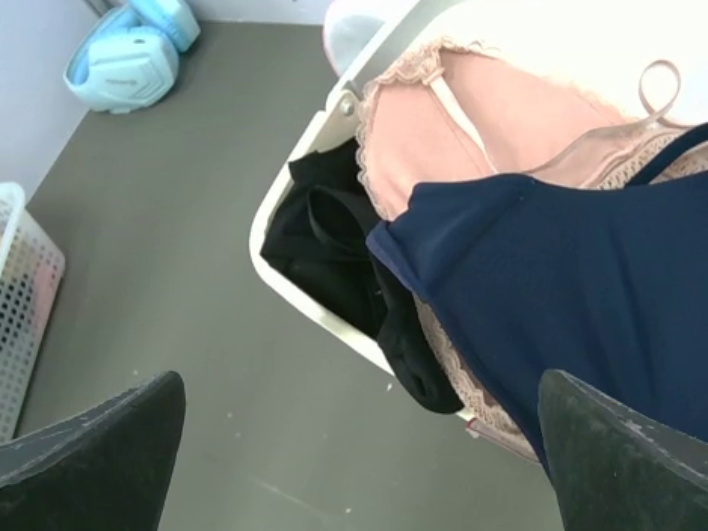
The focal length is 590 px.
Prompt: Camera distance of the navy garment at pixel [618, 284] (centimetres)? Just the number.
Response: 24.8

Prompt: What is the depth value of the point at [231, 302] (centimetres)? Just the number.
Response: 60.8

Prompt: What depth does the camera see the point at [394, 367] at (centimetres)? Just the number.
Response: 32.9

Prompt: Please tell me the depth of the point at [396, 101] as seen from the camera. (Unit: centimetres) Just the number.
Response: 35.3

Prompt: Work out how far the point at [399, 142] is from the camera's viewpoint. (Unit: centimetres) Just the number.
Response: 35.1

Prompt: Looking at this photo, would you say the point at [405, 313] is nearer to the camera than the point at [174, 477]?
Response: Yes

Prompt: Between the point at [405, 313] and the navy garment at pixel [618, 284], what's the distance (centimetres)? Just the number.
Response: 10.6

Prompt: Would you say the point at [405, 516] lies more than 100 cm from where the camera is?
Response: No

